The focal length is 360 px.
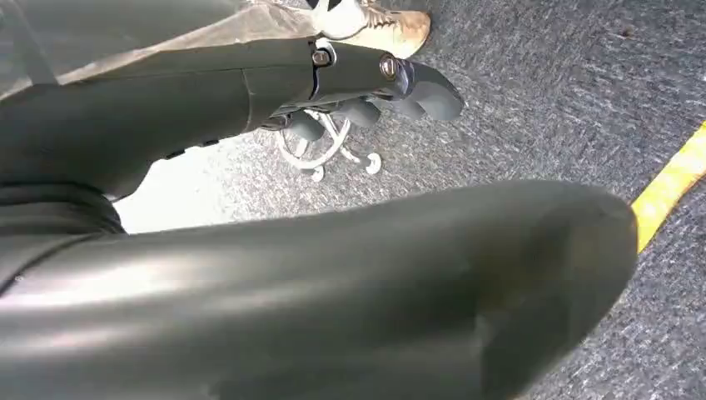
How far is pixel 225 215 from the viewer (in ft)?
3.897

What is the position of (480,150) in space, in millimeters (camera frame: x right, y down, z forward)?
(205, -87, 601)

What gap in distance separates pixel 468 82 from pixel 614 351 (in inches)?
18.01

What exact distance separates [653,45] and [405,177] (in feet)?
1.342

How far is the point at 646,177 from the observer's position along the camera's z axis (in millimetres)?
441

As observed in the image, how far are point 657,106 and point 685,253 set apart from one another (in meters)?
0.183

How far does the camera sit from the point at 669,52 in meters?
0.438

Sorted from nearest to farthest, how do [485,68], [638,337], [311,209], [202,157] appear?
[638,337]
[485,68]
[311,209]
[202,157]

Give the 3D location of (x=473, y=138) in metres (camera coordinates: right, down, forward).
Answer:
(0.195, -0.108, 0.610)

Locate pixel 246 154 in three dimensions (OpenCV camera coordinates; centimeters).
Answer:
(-35.5, -15.0, 112.7)

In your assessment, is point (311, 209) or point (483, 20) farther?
point (311, 209)

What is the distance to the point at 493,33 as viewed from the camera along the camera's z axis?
600mm

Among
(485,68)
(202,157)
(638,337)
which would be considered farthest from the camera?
(202,157)

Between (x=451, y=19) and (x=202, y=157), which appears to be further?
(x=202, y=157)

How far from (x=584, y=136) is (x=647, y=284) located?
206mm

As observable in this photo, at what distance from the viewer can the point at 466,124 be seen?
623mm

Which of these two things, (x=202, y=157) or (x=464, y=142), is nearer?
(x=464, y=142)

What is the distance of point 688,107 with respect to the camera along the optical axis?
42.2 cm

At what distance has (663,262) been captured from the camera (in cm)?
42.2

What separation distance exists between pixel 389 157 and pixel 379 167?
3.1 cm

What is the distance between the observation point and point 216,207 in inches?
48.77

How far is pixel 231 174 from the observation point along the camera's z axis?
119.1 centimetres

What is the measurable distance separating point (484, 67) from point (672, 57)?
247 mm
